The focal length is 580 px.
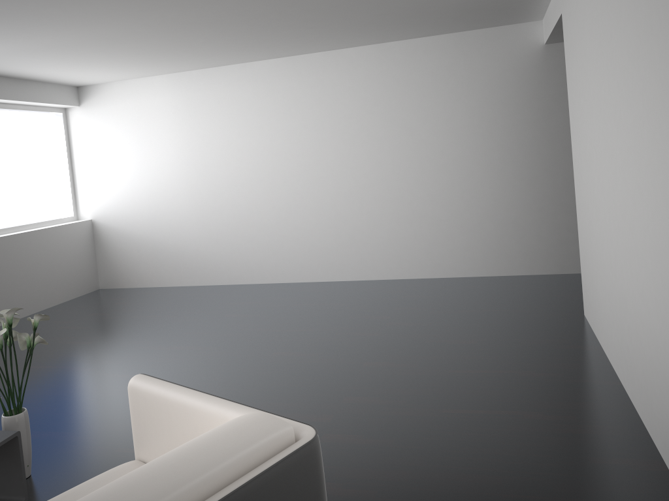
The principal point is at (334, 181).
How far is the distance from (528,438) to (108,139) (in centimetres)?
588

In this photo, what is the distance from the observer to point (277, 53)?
6.06 metres

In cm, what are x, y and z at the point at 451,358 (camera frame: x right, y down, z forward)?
(75, 114, 370)

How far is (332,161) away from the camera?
6234 mm

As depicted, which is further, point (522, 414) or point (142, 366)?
point (142, 366)

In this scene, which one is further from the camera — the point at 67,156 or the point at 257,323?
the point at 67,156

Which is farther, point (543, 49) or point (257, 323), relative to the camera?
point (543, 49)

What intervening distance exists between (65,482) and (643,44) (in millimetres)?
3067

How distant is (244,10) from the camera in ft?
14.0

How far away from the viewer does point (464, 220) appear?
5907mm

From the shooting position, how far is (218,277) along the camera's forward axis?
6.68m

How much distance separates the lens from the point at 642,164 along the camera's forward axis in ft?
7.57

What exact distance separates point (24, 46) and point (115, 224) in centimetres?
279

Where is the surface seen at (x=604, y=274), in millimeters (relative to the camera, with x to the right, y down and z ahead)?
(1575, 545, 3353)

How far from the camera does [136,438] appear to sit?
6.55 feet

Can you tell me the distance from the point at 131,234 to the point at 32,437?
158 inches

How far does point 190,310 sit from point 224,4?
3.02 m

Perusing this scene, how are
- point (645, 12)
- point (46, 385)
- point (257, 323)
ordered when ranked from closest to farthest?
1. point (645, 12)
2. point (46, 385)
3. point (257, 323)

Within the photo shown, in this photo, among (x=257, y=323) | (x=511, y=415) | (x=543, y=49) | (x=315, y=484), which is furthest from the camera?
(x=543, y=49)

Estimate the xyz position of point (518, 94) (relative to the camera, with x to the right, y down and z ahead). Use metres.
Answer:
(1.82, -0.86, 5.69)

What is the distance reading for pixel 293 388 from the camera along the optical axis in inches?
136

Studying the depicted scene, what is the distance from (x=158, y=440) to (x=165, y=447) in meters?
0.04

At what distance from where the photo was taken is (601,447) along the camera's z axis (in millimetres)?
2486
